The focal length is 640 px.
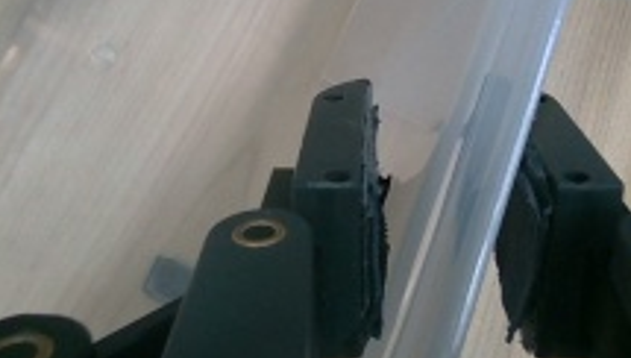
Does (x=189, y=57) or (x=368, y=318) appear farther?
(x=189, y=57)

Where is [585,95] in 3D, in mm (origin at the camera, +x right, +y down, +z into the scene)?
(84, -26, 190)

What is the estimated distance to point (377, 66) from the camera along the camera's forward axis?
0.18m

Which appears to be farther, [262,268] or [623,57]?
[623,57]

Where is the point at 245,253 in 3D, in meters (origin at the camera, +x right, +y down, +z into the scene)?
(-0.008, 0.008, 0.073)

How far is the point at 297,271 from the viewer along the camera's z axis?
7.0 centimetres

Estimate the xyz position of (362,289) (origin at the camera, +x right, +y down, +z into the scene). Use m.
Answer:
(0.006, 0.014, 0.082)

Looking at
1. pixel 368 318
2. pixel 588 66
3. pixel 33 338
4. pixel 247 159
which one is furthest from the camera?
pixel 588 66

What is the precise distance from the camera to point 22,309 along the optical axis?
0.513 ft

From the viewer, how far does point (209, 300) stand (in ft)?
0.22

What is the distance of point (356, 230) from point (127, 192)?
0.10m

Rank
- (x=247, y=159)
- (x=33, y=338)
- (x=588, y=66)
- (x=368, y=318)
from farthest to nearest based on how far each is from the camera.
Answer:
(x=588, y=66) → (x=247, y=159) → (x=368, y=318) → (x=33, y=338)

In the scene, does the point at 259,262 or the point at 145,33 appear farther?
the point at 145,33

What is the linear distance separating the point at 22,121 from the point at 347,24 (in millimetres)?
89

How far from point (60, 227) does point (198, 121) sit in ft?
0.14

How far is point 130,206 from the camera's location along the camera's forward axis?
0.16 meters

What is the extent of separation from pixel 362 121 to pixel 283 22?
0.298 ft

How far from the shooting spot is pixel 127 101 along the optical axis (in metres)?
0.17

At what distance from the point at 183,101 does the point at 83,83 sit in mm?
25

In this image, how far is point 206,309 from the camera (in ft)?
0.21

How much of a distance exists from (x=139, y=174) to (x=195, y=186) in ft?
0.05

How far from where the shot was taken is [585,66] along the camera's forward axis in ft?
0.63

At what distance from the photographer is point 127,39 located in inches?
6.80
